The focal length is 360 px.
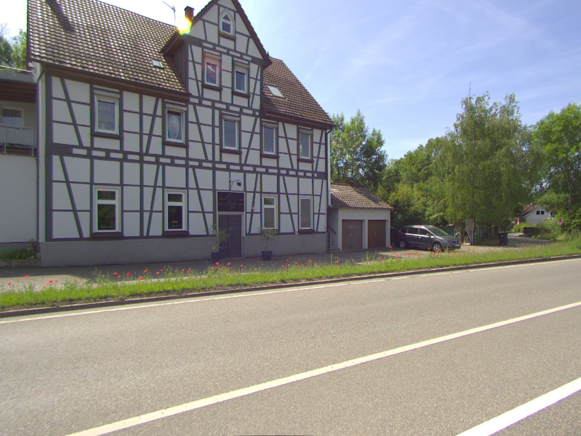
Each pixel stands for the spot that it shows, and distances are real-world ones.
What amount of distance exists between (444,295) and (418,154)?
214 feet

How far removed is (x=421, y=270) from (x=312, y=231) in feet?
42.4

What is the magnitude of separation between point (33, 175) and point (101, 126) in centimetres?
341

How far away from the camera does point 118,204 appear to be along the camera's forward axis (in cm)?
1623

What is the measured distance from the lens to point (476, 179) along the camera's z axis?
3098 cm

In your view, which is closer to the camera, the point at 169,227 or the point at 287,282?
the point at 287,282

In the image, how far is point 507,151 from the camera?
31.1 metres

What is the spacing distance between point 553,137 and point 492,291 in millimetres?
40205

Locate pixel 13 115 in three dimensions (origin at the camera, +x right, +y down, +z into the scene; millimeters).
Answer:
(-13981, -4969, 17655)

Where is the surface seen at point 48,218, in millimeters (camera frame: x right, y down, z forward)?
(-10065, 37, 14520)

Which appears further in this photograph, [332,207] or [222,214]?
[332,207]

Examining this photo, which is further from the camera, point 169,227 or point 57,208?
point 169,227

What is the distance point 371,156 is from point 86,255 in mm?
26528

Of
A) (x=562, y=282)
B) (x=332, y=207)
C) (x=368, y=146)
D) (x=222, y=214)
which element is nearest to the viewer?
(x=562, y=282)

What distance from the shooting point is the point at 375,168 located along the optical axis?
33.1m

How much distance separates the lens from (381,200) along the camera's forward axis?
28.9 m

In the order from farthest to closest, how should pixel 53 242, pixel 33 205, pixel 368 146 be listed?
1. pixel 368 146
2. pixel 33 205
3. pixel 53 242

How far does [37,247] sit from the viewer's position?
14.3 m

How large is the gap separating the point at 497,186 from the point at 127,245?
1129 inches

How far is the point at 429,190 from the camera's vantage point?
157 ft

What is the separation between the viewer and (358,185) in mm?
30522

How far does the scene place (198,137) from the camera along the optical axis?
740 inches

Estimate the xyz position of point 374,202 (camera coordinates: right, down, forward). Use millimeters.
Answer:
(6331, -1083, 27350)
